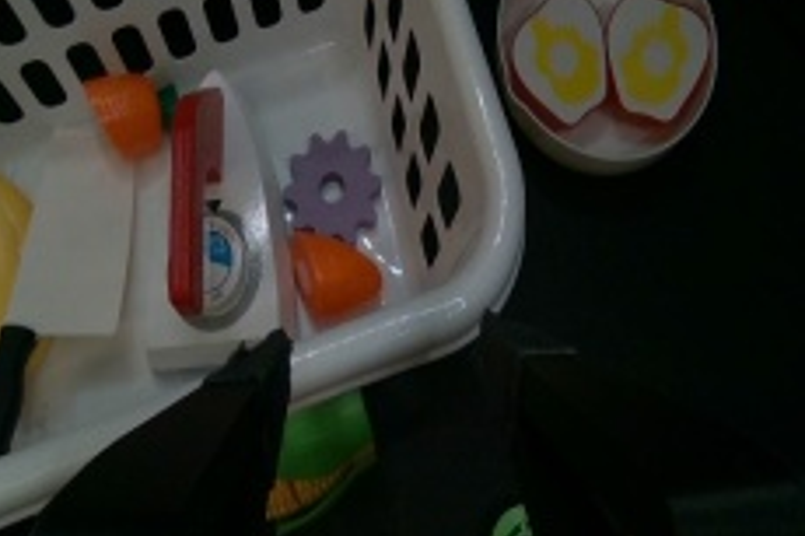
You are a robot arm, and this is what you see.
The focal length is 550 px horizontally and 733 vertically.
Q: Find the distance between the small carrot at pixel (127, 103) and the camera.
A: 29.4 centimetres
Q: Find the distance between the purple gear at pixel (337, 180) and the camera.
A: 30.7 centimetres
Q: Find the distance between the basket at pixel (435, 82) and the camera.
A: 22.3 centimetres
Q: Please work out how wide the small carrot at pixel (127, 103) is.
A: 3.2 centimetres
